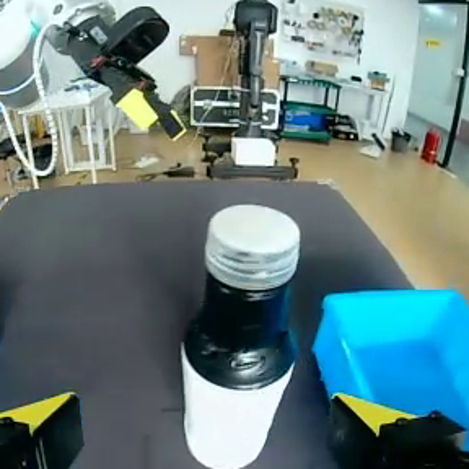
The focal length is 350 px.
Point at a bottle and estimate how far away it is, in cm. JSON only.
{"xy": [236, 350], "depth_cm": 16.2}
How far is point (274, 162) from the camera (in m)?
2.511
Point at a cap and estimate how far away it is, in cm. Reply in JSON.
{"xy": [251, 253], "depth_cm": 13.5}
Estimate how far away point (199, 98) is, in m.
3.226
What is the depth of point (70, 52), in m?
0.332
